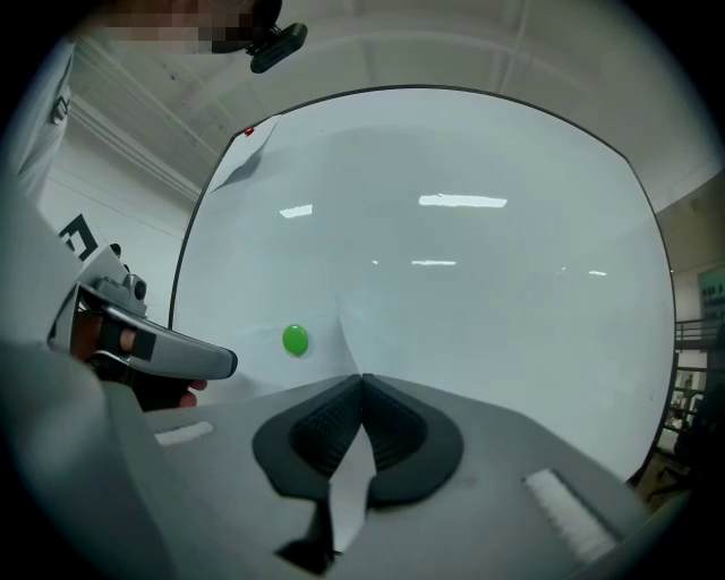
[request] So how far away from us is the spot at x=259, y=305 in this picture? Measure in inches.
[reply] Roughly 7.2 inches.
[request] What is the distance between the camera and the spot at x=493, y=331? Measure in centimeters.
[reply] Roughly 13.2 centimeters.
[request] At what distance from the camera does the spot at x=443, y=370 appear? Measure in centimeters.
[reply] Roughly 13.5 centimeters.
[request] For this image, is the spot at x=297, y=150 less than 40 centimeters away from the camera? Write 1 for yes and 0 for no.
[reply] 1
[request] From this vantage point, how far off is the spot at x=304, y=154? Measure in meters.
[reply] Roughly 0.217 meters.
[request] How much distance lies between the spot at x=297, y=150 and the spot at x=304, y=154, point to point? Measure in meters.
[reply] Roughly 0.025 meters.
